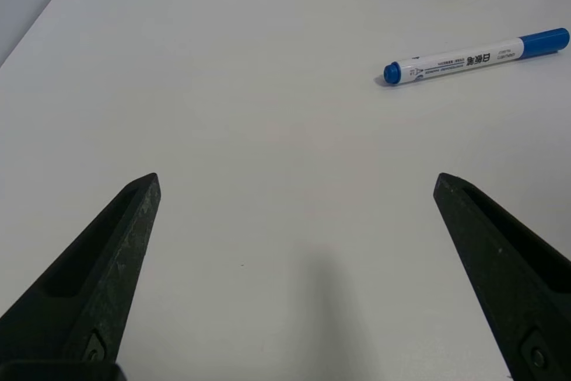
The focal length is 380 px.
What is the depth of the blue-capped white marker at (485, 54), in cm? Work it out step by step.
Actual size ≈ 14.6 cm
Edges: (384, 75), (569, 37)
Size in pixels = √((569 − 384)² + (75 − 37)²) = 189 px
Depth = focal length × actual size / size in pixels = 380 × 14.6 / 189 = 29.4 cm
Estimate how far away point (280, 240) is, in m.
0.199
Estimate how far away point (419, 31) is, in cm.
32.6
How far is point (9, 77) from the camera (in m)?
0.339
